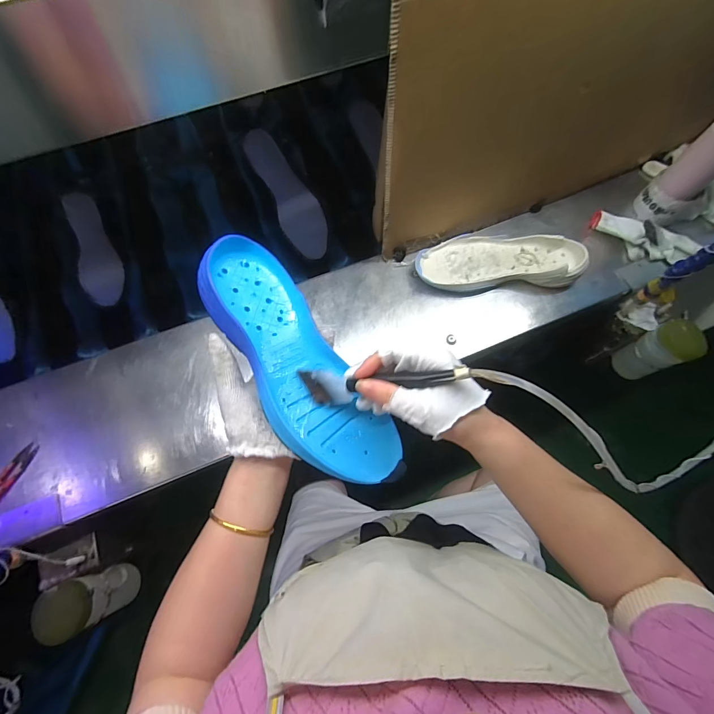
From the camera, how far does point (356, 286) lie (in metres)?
0.639

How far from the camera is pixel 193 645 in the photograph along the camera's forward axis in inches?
11.75

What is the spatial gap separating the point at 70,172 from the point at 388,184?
0.720 meters

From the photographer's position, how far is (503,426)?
31.0 centimetres

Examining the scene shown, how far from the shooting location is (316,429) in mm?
349

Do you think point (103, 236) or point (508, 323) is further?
point (103, 236)

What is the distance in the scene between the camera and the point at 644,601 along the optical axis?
27.0 cm

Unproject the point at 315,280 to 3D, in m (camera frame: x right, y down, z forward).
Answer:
(-0.074, -0.136, 0.645)

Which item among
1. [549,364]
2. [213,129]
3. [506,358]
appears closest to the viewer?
[213,129]

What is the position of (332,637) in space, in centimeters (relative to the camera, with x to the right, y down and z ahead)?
(-1.5, 17.9, 23.0)

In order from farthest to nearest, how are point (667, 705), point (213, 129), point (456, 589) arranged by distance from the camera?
point (213, 129) → point (456, 589) → point (667, 705)

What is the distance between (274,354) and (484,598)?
10.35 inches

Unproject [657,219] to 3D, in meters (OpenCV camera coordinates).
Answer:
(0.554, -0.254, 0.666)

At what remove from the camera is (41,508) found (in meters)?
0.524

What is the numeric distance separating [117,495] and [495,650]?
543mm

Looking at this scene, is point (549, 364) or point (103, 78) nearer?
point (103, 78)

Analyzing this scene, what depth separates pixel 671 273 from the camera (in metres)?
0.575

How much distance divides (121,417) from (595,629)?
62.1cm

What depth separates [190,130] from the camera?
0.824 meters

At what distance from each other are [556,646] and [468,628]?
1.96 inches

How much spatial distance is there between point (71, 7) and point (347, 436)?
2.453 feet

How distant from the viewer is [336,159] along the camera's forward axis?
0.805m

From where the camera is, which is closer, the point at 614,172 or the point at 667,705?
the point at 667,705
